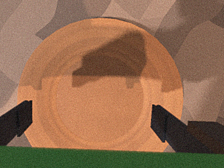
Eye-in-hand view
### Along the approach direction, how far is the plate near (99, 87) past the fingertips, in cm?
The plate near (99, 87) is 6.3 centimetres ahead.

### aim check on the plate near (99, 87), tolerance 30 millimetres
yes

